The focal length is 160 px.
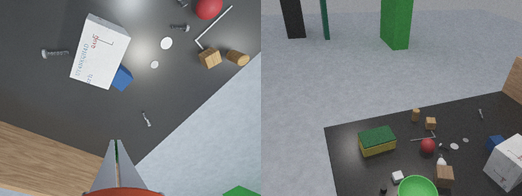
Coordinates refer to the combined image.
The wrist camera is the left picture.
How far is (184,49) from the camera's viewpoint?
40.1 cm

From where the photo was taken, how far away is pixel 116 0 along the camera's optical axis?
1.066 feet

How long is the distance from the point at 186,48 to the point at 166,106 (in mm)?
160

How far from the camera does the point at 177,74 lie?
1.414 ft

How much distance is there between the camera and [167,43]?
1.264 feet

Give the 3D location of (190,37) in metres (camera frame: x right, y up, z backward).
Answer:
(0.126, 0.130, -0.389)

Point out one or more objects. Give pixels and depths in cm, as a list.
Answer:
- ball (208, 6): 32.5 cm
- box (99, 52): 27.3 cm
- bolt (49, 53): 33.6 cm
- cube (122, 78): 36.6 cm
- coin (154, 64): 40.5 cm

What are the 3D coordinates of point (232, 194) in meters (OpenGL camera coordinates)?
(1.261, -1.226, -2.209)

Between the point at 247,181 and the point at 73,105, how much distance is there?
2557mm

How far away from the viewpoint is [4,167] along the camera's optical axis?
34.6 centimetres

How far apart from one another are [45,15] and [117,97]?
0.795 feet

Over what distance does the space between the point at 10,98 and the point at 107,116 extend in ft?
0.86

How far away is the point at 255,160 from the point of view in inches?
77.18

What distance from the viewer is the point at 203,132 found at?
160.2 centimetres

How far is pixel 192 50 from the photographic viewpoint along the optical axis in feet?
1.33
